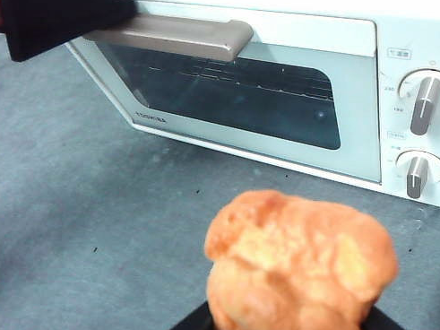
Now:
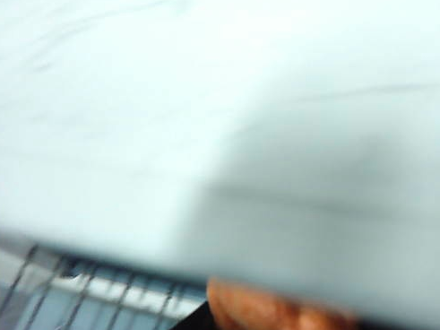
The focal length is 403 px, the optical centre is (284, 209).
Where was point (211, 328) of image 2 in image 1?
on the gripper
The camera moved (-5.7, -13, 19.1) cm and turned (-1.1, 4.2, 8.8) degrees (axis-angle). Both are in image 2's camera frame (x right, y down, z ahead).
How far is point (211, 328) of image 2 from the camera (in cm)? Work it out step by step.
Same point in image 1: it moves with the camera, so can't triangulate
Estimated depth ≈ 10.3 cm
